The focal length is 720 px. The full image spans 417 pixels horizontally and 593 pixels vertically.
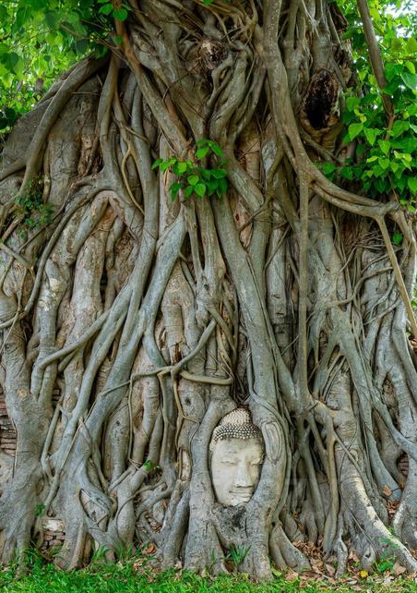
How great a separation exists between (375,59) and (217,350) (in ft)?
7.61

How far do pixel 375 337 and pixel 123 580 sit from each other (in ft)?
7.97

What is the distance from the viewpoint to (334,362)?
5.19m

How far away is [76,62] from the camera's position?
6.26 meters

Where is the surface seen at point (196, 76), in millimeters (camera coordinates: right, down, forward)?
(-82, -1580, 5154)

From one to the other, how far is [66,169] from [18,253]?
2.49ft

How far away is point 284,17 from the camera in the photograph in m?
5.17

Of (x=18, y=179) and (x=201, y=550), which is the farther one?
(x=18, y=179)

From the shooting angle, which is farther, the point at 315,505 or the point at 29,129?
the point at 29,129

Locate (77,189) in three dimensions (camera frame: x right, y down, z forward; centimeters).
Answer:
(-102, -84, 568)

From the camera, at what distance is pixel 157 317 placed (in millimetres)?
5227

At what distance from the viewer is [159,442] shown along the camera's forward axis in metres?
5.04

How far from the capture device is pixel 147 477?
503cm

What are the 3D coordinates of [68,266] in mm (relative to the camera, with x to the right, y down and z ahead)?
(-1064, -230, 5544)

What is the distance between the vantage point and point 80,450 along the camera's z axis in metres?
5.04

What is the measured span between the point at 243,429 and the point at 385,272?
1667mm

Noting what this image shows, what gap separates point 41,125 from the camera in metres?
5.70

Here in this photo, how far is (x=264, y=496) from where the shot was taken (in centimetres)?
464

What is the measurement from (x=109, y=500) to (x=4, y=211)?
2.39 m

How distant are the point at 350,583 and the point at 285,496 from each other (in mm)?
702
